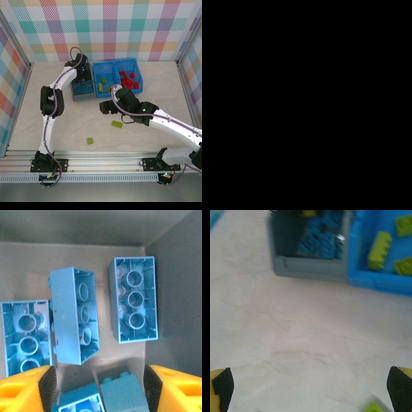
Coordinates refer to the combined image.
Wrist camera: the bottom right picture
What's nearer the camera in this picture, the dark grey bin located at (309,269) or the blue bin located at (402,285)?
the blue bin

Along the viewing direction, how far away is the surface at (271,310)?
0.383 meters

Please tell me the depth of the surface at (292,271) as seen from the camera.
0.347 meters

